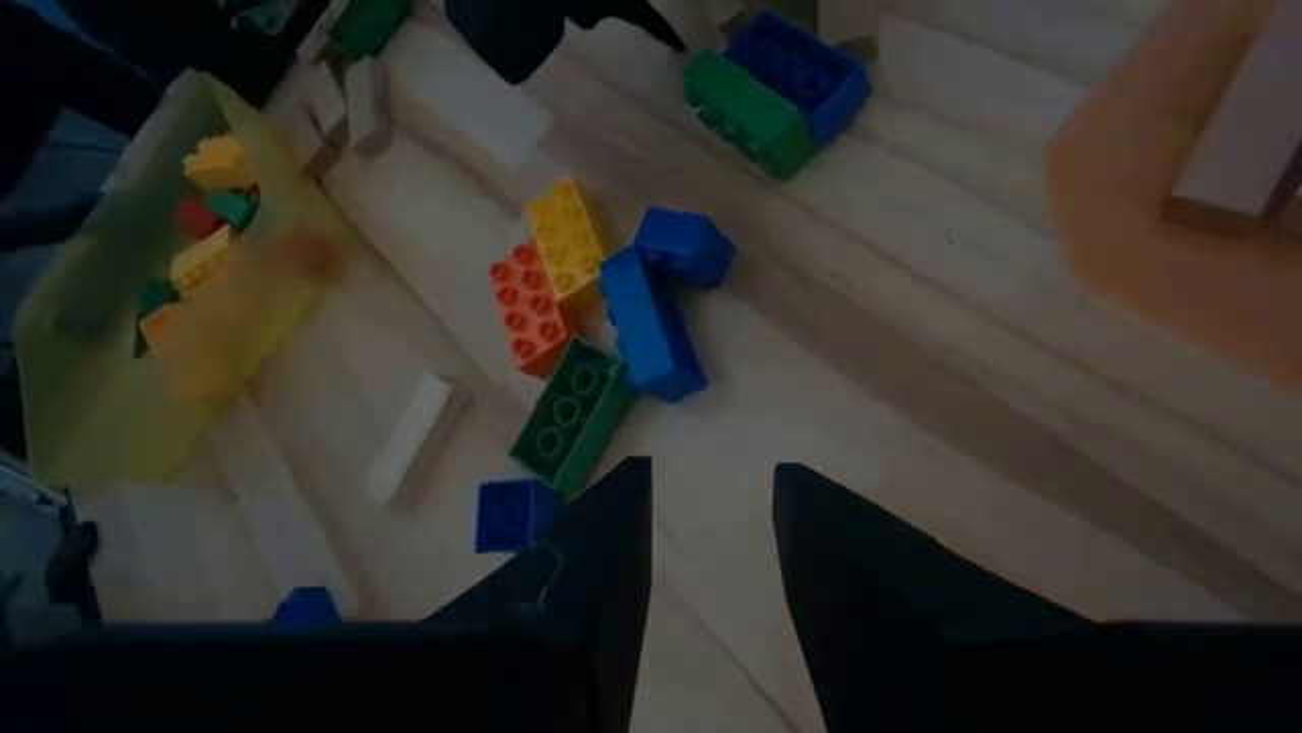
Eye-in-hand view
Is the 7 cm finger gap too small to fit the green brick at (743, 110)? (yes/no) No
In camera depth, does carrying the green brick at (743, 110) to the wooden block at (363, 78) take it farther from the lens or closer to the lens? farther
In the picture, would the wooden block at (363, 78) be moved right or left to get to the green brick at (743, 110)? right
Moving the blue brick at (654, 343) toward the wooden block at (363, 78): is that a move to the left or to the right in this view? left
From what you can see on screen, is the blue brick at (654, 343) up or down from the green brick at (743, 110)? down
To reach the wooden block at (363, 78), which is stationary, would the blue brick at (654, 343) move closer to the camera or farther from the camera? farther
In the image, is the blue brick at (654, 343) down or up with respect to the wooden block at (363, 78)? down
